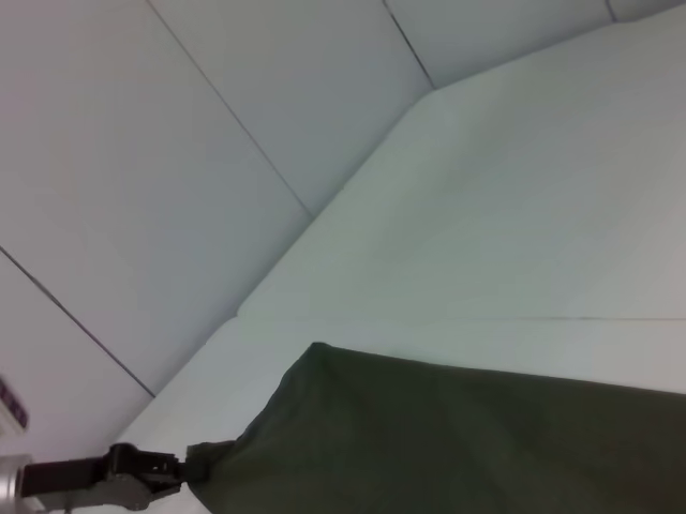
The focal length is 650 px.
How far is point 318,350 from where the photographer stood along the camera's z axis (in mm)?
723

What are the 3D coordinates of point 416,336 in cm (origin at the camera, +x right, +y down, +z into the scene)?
(6.6, 7.6, 64.0)

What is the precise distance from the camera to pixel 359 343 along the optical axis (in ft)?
2.291

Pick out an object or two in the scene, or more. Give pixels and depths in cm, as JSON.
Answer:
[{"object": "shirt", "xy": [450, 439], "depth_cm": 49.9}]

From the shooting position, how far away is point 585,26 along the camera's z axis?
39.49 inches

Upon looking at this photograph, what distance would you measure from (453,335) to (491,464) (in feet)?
0.542

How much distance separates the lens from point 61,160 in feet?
2.848

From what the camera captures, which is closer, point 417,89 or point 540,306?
point 540,306

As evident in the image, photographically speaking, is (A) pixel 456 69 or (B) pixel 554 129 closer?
(B) pixel 554 129

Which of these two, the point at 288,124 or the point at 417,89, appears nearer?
the point at 288,124

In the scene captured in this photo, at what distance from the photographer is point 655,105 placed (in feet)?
2.343

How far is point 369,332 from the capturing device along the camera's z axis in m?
0.702

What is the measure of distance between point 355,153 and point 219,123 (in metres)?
0.274

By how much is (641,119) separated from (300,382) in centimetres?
46.4

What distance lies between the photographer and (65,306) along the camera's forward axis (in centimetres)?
87.0

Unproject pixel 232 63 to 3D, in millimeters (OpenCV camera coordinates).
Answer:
(-184, -309, 1027)

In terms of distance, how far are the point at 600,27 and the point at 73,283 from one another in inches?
33.40

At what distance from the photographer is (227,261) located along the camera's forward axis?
1020 millimetres
